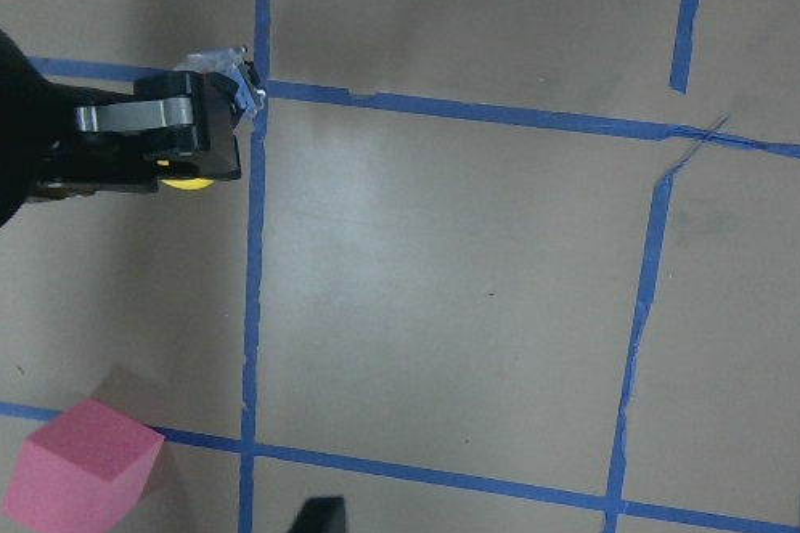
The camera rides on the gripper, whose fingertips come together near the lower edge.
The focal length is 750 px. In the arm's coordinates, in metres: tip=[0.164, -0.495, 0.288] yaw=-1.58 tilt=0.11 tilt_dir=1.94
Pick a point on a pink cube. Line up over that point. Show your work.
Pink cube: at (84, 464)
Going straight down, the gripper lands at: (589, 266)
Error right in the image ≈ -0.303 m
Error up in the image ≈ -0.110 m
Image right, in the arm's axes = (cos(yaw), sin(yaw)) = (cos(-1.58), sin(-1.58)) = (-0.009, -1.000)
Image up, in the arm's axes = (-sin(yaw), cos(yaw)) = (1.000, -0.009)
Move = error right × image right + error up × image up = -0.303 × (-0.009, -1.000) + (-0.110) × (1.000, -0.009) = (-0.107, 0.304) m
Goal = tip + move = (0.164, -0.495) + (-0.107, 0.304) = (0.057, -0.191) m
Length of the move = √((-0.107)² + 0.304²) = 0.322 m
Already lined up (within 0.02 m)? 0.322 ≥ 0.02, so no
